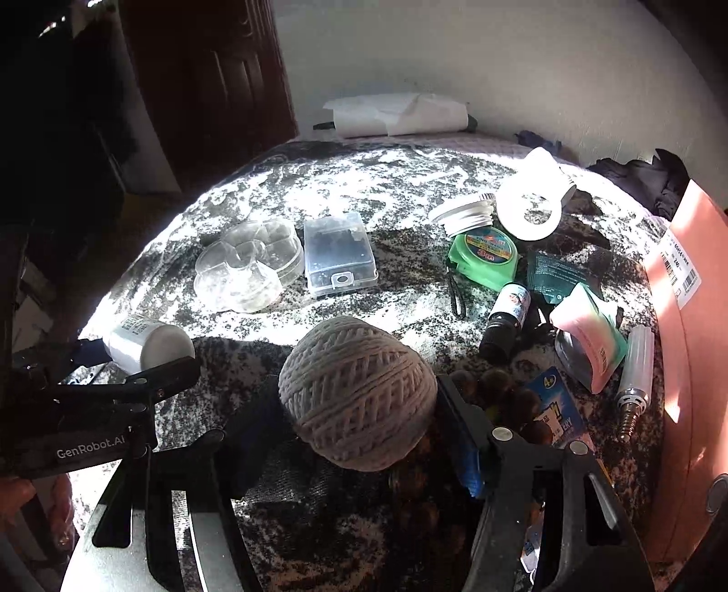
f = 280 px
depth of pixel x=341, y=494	12.3 centimetres
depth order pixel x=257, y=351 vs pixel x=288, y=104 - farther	Pixel x=288, y=104
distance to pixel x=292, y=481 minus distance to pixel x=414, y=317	-5.6 centimetres
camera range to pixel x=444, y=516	10.5 centimetres
